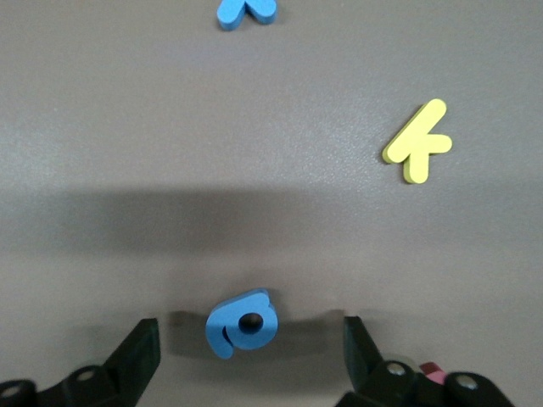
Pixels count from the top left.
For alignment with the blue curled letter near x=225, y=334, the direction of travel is left.
